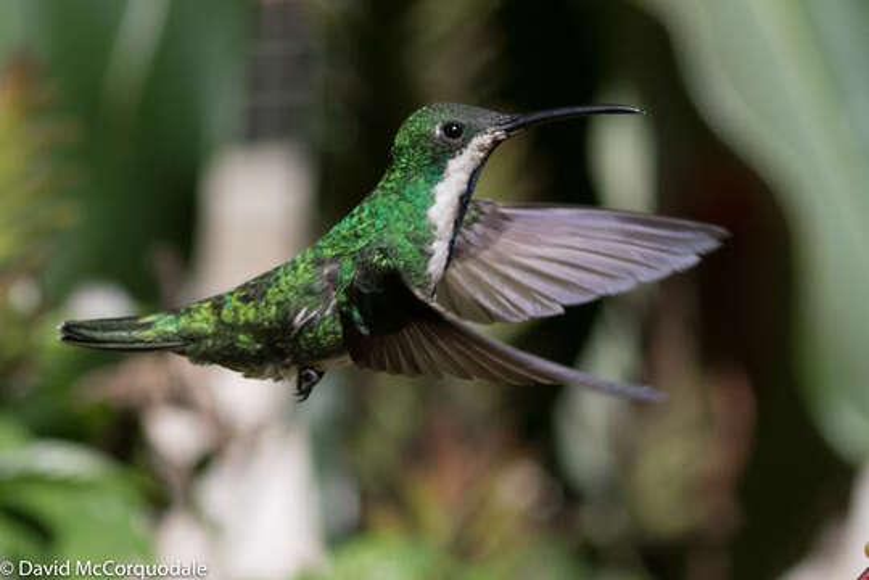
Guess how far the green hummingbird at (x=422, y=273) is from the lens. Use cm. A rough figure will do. 26 centimeters
